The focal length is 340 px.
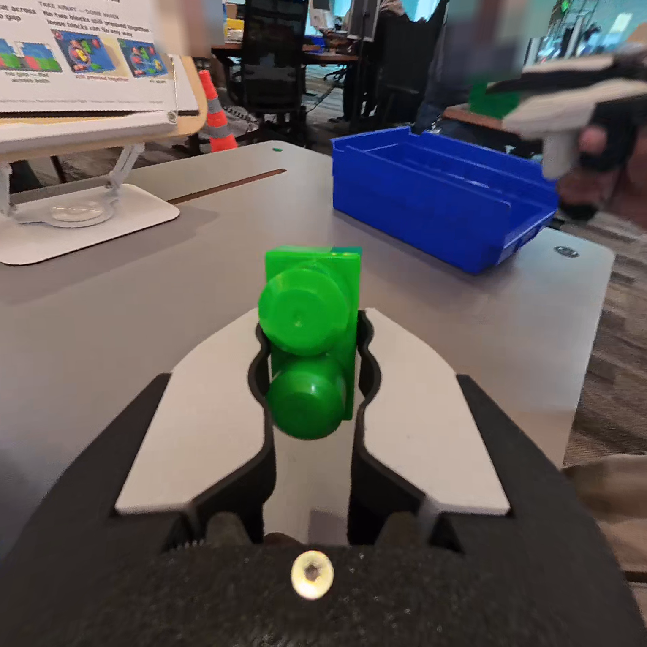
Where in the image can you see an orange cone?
(215, 112)

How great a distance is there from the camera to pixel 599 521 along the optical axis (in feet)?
0.858

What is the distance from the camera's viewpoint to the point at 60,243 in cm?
41.4

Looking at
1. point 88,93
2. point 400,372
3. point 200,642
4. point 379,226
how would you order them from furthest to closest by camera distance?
point 379,226 → point 88,93 → point 400,372 → point 200,642

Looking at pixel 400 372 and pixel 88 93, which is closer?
pixel 400 372

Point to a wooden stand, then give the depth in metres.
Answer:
(192, 101), 0.449 metres

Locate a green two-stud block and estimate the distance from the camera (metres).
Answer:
[309,338], 0.098 metres

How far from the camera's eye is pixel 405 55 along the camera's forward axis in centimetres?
213.6

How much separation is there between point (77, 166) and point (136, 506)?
3256 mm

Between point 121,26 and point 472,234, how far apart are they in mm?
465

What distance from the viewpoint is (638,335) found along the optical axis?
164.0 centimetres

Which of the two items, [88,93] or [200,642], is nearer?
[200,642]

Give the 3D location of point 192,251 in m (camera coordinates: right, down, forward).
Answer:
(-0.169, -0.092, 0.440)

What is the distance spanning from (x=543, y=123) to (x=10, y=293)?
1.651 feet

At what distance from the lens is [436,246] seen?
18.91 inches

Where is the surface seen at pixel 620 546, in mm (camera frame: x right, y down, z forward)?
(211, 159, 238)

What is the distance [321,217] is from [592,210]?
0.351 meters

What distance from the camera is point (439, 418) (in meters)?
0.079

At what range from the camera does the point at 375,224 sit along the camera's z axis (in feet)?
1.764

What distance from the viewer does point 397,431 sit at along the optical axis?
75 mm

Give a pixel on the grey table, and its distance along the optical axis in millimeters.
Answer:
[88, 327], 320 millimeters
